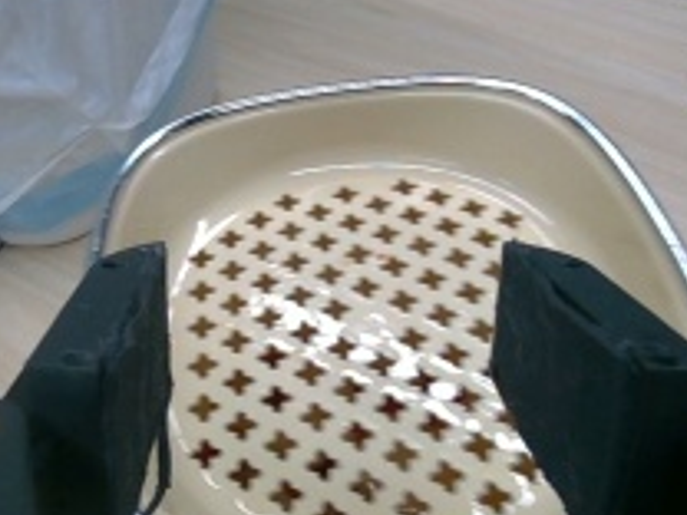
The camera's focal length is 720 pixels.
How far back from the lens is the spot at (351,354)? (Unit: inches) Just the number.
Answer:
7.5
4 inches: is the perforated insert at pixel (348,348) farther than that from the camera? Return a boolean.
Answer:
true
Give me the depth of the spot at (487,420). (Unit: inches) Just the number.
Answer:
7.0
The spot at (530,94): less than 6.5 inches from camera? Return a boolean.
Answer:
false
